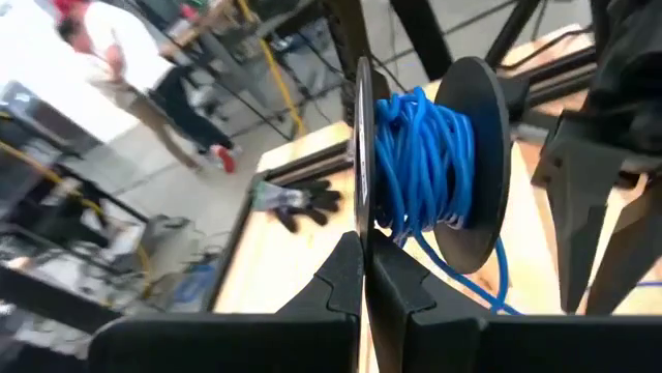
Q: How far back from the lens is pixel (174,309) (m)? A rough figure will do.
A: Close to 2.0 m.
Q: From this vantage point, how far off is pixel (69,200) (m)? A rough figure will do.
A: Around 2.5 m.
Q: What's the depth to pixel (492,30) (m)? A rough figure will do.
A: About 2.0 m.
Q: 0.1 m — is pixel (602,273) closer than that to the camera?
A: no
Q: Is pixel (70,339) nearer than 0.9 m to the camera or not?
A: no
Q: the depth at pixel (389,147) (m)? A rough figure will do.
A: I'd say 0.1 m.
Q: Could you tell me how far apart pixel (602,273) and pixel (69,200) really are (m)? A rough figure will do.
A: Around 3.1 m, point to point.
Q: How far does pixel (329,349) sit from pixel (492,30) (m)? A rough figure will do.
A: Straight line: 2.5 m.
